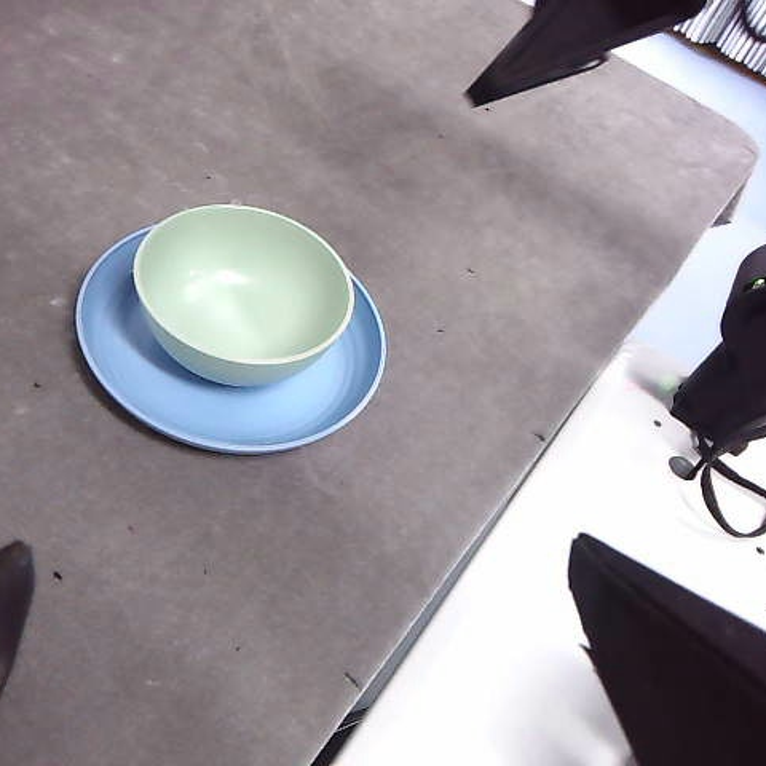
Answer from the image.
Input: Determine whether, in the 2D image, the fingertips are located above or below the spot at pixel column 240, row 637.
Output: The fingertips appear above the spot at pixel column 240, row 637 in the 2D image.
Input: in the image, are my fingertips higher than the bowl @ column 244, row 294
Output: No.
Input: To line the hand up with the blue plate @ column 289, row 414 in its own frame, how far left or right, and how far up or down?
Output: It's 0.4 inches to the left and 4.1 inches down in the gripper's frame.
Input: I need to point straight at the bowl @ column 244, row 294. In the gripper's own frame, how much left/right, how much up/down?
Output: To center the bowl @ column 244, row 294 on the tool axis, the gripper moves 1.7 inches to the left and 1.8 inches down.
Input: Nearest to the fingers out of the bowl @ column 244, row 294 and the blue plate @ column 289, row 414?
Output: I'd say the blue plate.
